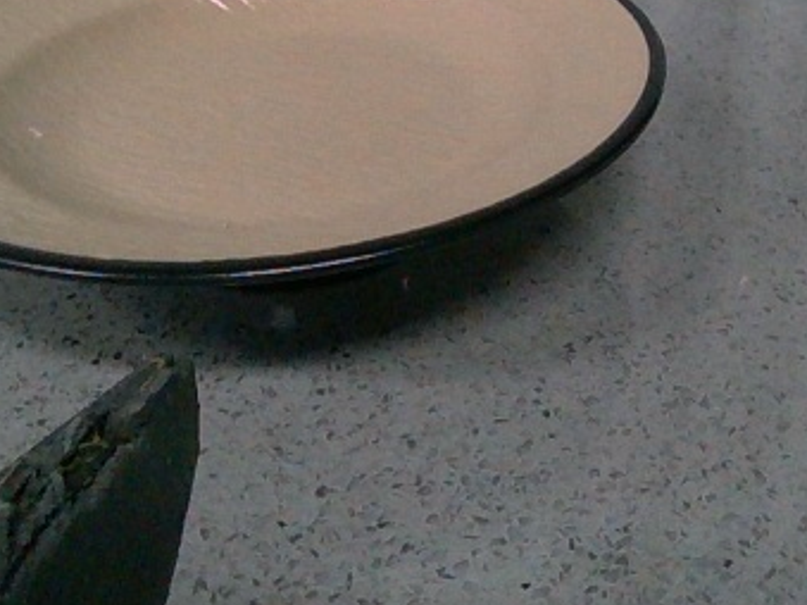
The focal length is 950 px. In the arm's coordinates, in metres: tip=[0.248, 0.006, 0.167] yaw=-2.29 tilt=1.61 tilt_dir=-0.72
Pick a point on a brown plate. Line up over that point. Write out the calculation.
Brown plate: pixel (248, 89)
Going straight down, the gripper lands: below the image
Gap right in the image ≈ -0.090 m
Gap up in the image ≈ 0.216 m
Image right, in the arm's axes = (cos(yaw), sin(yaw)) = (cos(-2.29), sin(-2.29)) = (-0.659, -0.752)
Image up, in the arm's axes = (-sin(yaw), cos(yaw)) = (0.752, -0.659)
Move = gap right × image right + gap up × image up = -0.090 × (-0.659, -0.752) + 0.216 × (0.752, -0.659) = (0.222, -0.075) m
New position = tip + move = (0.248, 0.006) + (0.222, -0.075) = (0.470, -0.069) m
Distance to move = √(0.222² + (-0.075)²) = 0.234 m
Lined up already (within 0.02 m)? 0.234 ≥ 0.02, so no
